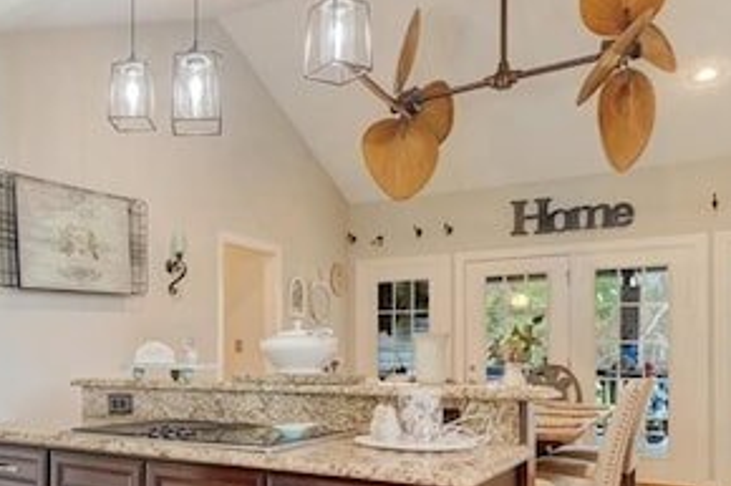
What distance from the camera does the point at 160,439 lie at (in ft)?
6.35

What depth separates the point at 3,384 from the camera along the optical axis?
139 inches

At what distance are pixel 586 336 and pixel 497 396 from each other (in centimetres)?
482

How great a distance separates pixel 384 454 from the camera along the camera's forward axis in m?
1.81

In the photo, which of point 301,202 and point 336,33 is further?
point 301,202

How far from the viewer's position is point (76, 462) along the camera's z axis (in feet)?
6.40

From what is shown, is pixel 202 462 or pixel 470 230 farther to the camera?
pixel 470 230

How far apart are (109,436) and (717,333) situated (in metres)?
5.55

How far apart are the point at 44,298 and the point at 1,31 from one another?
4.72 ft

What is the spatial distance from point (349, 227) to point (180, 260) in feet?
9.60

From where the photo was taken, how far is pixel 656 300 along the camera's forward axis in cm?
661

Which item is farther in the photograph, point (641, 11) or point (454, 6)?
point (454, 6)

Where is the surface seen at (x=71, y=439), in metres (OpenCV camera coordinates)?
(-0.84, 0.56, 1.95)

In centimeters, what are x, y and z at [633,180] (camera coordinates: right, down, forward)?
(207, -45, 677)

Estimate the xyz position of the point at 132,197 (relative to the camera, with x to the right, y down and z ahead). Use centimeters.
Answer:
(-150, -30, 462)

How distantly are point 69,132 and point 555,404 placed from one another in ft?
10.8

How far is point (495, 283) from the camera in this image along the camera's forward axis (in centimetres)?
709

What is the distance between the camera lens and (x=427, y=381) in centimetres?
247

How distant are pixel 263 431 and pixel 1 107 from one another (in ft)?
8.61

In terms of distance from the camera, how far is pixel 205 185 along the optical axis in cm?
545

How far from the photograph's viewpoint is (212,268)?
5445 millimetres

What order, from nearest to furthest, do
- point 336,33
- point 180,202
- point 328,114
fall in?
point 336,33 < point 180,202 < point 328,114

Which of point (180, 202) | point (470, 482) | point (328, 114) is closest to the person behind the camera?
point (470, 482)
